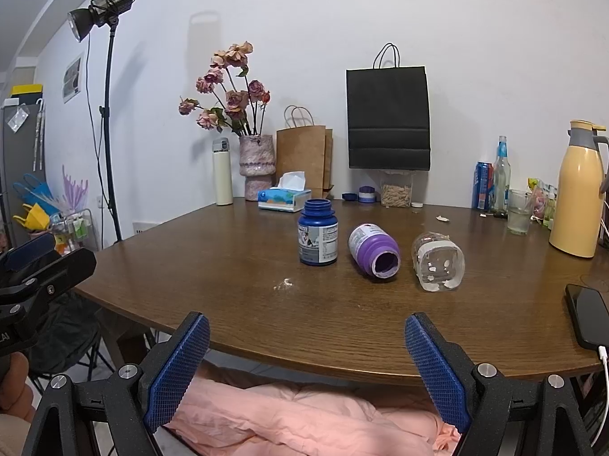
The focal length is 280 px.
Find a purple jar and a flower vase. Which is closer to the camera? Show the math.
Purple jar: at (375, 251), depth ≈ 35.8 cm
Flower vase: at (258, 164), depth ≈ 91.8 cm
Depths: 35.8 < 91.8
Answer: purple jar
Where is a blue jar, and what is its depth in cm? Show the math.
Location: (317, 221)
Endpoints: (317, 199), (317, 265)
Apparent size = 265 − 199 = 66 px
Real size ≈ 10.3 cm
Depth = focal length × real size / apparent size = 280 × 10.3 / 66 = 43.7 cm
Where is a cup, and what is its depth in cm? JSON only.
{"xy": [519, 201], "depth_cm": 54.1}
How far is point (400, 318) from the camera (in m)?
0.290
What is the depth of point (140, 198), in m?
1.312
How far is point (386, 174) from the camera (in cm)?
81.8
